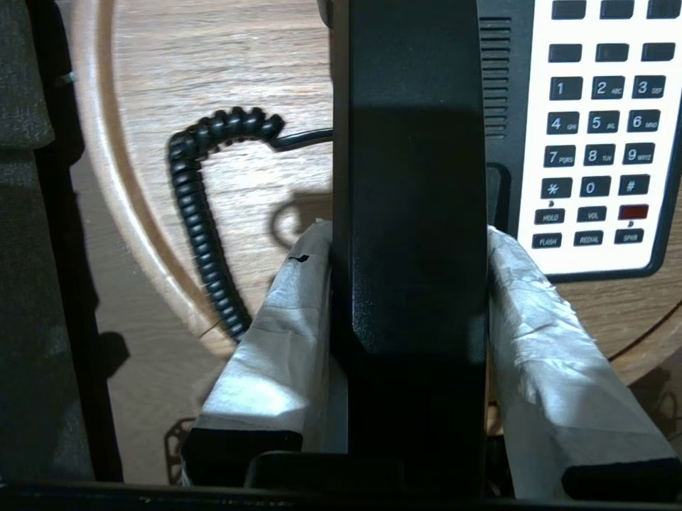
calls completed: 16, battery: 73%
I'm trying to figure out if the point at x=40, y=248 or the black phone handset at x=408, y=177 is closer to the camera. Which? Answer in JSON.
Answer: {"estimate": "black phone handset at x=408, y=177"}
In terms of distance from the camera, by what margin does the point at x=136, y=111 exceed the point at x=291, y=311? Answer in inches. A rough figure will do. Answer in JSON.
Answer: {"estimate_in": 7}
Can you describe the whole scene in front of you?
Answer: Two white-wrapped gripper fingers are holding a black phone handset over a round wooden table. A desk phone with dark buttons on a white panel sits at the right, and a black coiled cord lies on the left.
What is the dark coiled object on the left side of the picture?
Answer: It is a black coiled phone cord.
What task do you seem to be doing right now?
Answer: I seem to be picking up or putting down a telephone handset.
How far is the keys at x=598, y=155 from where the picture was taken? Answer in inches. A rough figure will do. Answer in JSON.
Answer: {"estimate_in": 8}
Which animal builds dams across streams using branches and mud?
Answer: Beavers build dams across streams using branches and mud.
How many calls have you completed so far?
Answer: I have completed 16 calls.
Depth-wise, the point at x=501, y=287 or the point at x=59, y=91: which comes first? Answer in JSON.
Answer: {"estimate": "point at x=501, y=287"}
